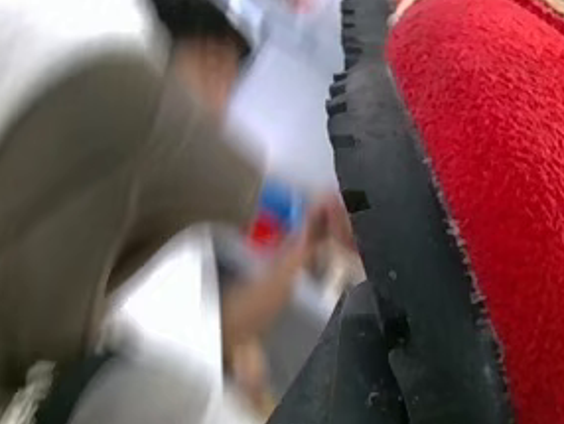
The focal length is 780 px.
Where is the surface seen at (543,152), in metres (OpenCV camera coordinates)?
(0.022, -0.005, 0.064)

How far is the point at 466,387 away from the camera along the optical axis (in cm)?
6.0

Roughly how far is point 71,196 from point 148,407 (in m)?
0.068

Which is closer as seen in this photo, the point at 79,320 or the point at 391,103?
the point at 391,103

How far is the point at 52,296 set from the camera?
9.99 inches

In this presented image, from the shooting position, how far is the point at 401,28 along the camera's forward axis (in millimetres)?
85

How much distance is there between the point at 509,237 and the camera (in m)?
0.061

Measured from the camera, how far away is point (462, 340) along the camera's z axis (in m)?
0.061

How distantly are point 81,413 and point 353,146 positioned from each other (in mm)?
189

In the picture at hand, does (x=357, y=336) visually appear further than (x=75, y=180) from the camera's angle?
No

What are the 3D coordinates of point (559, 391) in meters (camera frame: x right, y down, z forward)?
(0.022, 0.014, 0.059)

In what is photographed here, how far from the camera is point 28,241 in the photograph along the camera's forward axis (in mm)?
248

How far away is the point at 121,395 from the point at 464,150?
0.637 ft

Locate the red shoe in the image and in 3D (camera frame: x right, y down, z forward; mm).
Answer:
(533, 255), at (20, 3, 60)

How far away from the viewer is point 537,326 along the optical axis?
0.059 metres

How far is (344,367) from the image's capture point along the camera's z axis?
69 millimetres

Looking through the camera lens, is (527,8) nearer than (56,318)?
Yes

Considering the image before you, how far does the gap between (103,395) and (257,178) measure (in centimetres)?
8.5
